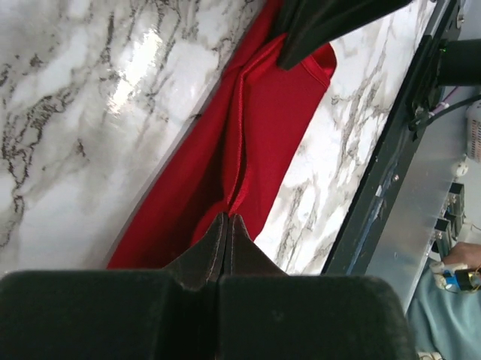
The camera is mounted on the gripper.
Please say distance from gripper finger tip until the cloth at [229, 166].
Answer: The cloth at [229, 166] lies roughly 1.4 in from the fingertips.
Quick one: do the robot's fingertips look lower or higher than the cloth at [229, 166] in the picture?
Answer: The robot's fingertips are lower in the picture.
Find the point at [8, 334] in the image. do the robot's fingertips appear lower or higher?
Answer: In the image, the robot's fingertips appear higher than the point at [8, 334].
